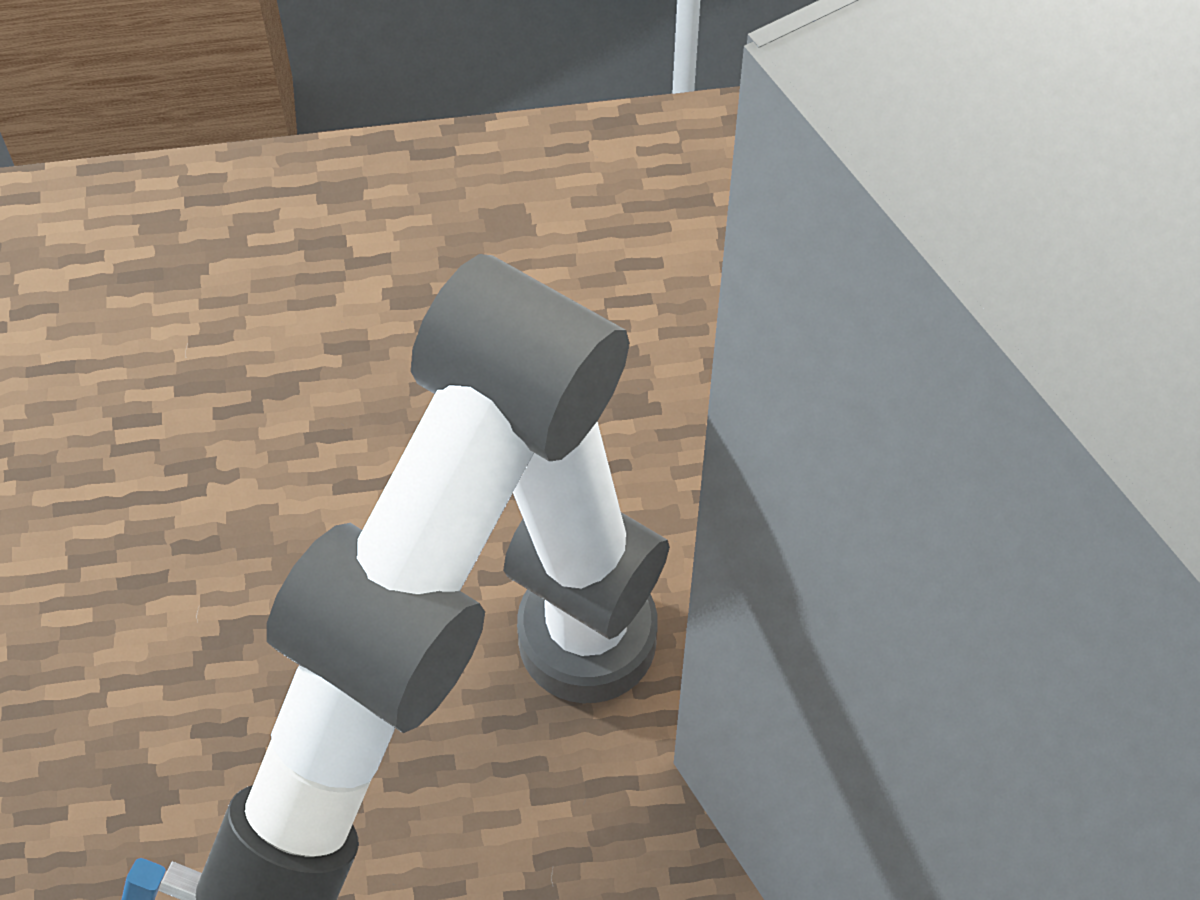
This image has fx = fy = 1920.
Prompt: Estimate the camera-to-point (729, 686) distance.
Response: 1.0 m

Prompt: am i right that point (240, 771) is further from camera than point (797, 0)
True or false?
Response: False

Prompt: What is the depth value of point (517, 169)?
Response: 1.4 m

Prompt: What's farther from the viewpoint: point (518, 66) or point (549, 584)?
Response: Point (518, 66)

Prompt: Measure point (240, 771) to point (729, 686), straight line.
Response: 0.3 m

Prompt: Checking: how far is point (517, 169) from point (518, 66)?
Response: 1.3 m

